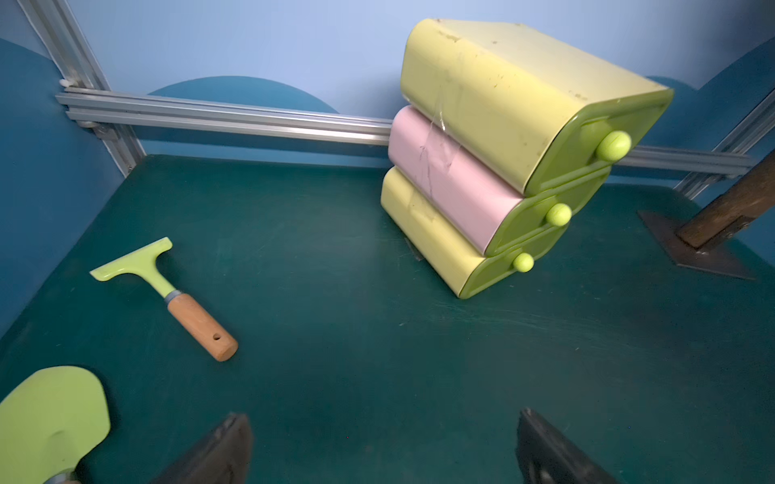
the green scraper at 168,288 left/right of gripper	left
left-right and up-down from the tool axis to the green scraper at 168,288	left 21.6 centimetres; down 6.3 centimetres
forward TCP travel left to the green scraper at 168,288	16.5 centimetres
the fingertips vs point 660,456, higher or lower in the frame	higher
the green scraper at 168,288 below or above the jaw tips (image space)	above
